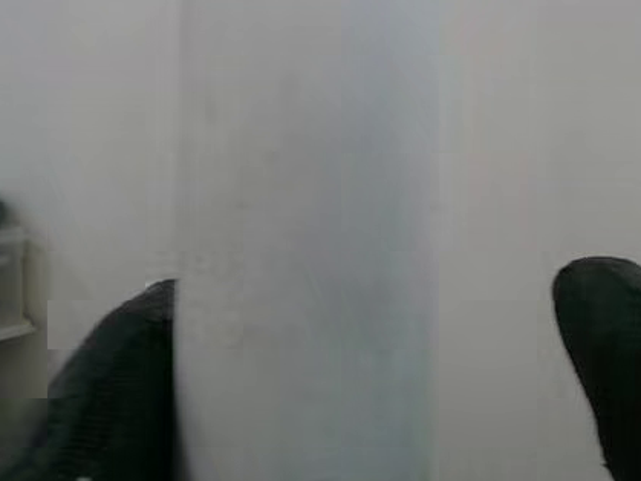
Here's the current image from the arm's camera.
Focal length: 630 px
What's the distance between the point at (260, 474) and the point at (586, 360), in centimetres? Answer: 5 cm.
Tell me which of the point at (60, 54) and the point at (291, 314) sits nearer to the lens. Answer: The point at (291, 314).
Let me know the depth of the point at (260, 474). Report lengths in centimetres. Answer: 7 cm.
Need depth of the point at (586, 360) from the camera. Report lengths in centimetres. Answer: 9 cm.
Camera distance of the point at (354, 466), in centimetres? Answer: 7 cm.
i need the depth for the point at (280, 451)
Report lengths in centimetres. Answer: 7 cm.
